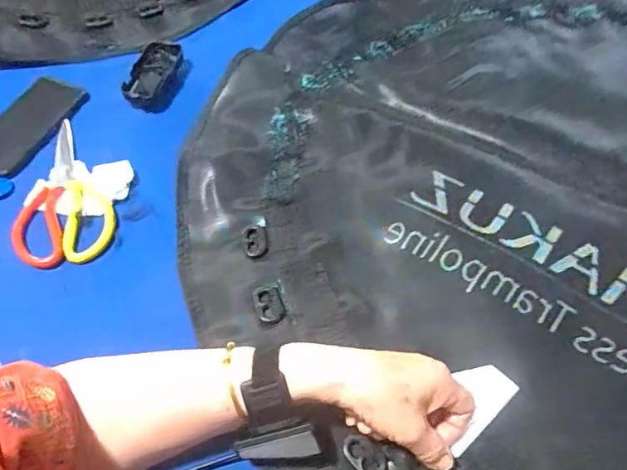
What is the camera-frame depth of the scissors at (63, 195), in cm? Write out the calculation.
Edge pixels: (72, 136), (14, 253)
True size across the view ≈ 15.2 cm
Size in pixels = √((72 − 14)² + (253 − 136)²) = 131 px
Focal length ≈ 490 px
Depth = focal length × true size ÷ size in pixels = 490 × 15.2 ÷ 131 = 56.9 cm
